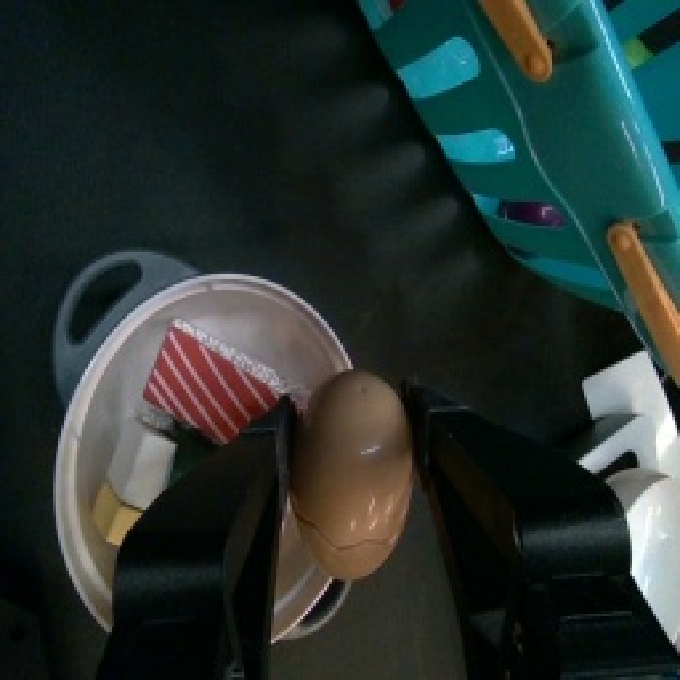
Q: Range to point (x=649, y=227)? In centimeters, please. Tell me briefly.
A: In this image, the depth of point (x=649, y=227) is roughly 13.5 cm.
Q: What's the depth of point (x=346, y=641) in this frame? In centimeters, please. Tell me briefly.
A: In this image, the depth of point (x=346, y=641) is roughly 26.4 cm.
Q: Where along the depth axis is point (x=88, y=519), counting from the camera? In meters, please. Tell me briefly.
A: In this image, the depth of point (x=88, y=519) is roughly 0.164 m.
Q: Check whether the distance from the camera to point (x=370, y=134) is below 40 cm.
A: Yes.
